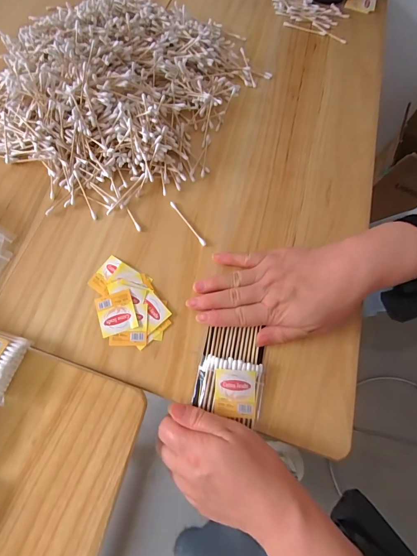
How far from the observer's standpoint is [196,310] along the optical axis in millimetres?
344

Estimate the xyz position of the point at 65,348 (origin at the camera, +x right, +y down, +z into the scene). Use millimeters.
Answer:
(-150, 71, 320)

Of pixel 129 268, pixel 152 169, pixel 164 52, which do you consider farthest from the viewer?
pixel 164 52

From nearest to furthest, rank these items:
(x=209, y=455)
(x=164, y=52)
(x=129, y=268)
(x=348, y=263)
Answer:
1. (x=209, y=455)
2. (x=348, y=263)
3. (x=129, y=268)
4. (x=164, y=52)

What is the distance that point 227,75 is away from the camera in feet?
1.490

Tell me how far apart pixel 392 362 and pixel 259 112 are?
72.6cm

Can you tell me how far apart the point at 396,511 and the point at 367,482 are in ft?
0.227

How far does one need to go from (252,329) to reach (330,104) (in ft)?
1.189

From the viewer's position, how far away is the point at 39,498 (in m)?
0.276

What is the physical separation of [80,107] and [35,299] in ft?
0.803

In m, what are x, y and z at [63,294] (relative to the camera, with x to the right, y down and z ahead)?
(-0.165, 0.016, 0.340)

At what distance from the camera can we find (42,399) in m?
0.298

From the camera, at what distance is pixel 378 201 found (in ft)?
2.416

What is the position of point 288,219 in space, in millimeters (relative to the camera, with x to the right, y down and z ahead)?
(98, -77, 395)

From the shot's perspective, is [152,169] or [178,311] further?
[152,169]

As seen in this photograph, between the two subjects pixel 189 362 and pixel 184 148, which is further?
pixel 184 148

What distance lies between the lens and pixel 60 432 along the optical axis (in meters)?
0.292

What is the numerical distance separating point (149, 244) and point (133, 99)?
189mm

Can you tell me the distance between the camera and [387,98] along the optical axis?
0.667 m

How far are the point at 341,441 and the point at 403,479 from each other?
610 mm

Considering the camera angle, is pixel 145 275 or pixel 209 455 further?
pixel 145 275

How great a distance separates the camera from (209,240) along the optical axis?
14.70 inches

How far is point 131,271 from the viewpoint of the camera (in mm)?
350
